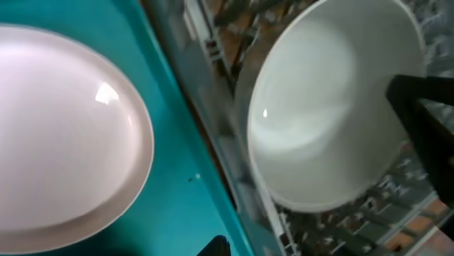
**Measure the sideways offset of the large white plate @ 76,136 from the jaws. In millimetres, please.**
178 mm left

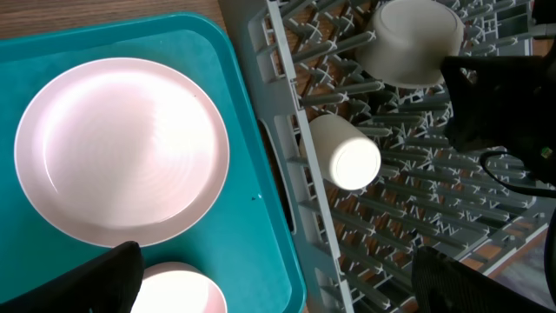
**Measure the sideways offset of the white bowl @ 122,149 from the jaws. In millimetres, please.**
158 mm left

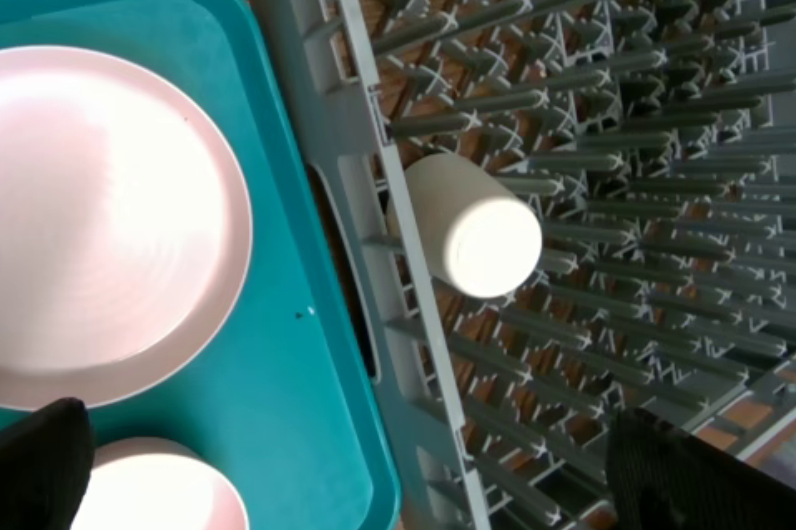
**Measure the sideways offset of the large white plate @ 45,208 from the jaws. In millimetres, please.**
161 mm left

